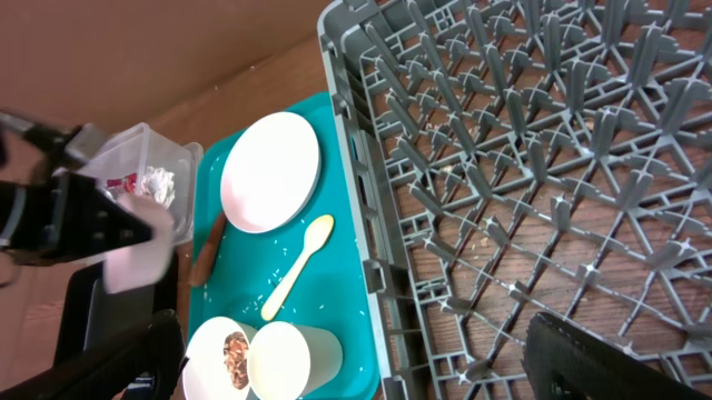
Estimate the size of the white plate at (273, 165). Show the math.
Actual size ~ 18.6 cm
Opposite edges: (242, 230), (299, 116)
Apparent size = sqrt((299 - 242)**2 + (230 - 116)**2) = 127 px
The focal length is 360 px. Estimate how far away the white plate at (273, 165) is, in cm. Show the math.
Distance = focal length * actual size / apparent size = 360 * 18.6 / 127 = 52.7 cm
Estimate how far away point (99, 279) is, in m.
0.70
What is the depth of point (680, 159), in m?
0.30
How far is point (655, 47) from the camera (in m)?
0.29
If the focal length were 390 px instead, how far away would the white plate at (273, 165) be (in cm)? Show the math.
Distance = focal length * actual size / apparent size = 390 * 18.6 / 127 = 57.1 cm
